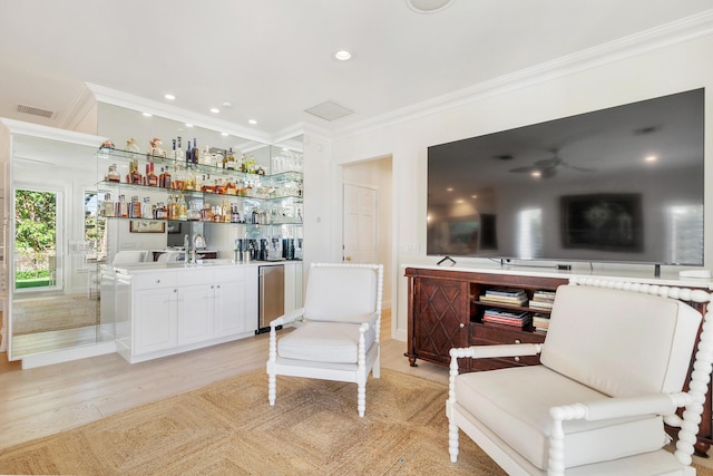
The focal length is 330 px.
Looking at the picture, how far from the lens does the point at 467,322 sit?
2699mm

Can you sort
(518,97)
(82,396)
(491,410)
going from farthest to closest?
(518,97)
(82,396)
(491,410)

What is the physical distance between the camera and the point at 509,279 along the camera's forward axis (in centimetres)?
248

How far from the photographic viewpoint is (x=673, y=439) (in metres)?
1.87

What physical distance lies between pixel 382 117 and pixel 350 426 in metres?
3.22

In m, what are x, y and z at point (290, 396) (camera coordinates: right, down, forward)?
(-0.49, 1.16, 2.46)

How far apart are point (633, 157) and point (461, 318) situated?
163 cm

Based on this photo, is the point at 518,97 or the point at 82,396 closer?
the point at 82,396

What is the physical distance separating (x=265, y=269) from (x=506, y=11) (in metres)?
3.46

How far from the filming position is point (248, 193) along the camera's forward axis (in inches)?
179

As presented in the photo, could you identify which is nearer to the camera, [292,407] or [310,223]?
[292,407]

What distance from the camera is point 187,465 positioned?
1709 millimetres

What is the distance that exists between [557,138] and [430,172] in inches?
43.1

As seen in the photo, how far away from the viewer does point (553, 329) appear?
181 cm

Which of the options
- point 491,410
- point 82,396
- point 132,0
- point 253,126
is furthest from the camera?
point 253,126

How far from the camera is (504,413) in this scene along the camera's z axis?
1.39 metres

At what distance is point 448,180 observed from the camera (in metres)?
3.16

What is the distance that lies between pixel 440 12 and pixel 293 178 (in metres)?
2.84

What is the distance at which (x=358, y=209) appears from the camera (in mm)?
5094

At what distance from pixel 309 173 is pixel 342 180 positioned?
0.53 metres

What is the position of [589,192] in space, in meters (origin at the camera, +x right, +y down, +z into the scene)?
(1.67, -0.33, 2.39)

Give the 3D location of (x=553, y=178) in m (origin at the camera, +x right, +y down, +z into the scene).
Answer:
(1.50, -0.45, 2.55)

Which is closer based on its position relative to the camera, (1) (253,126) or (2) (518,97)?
(2) (518,97)
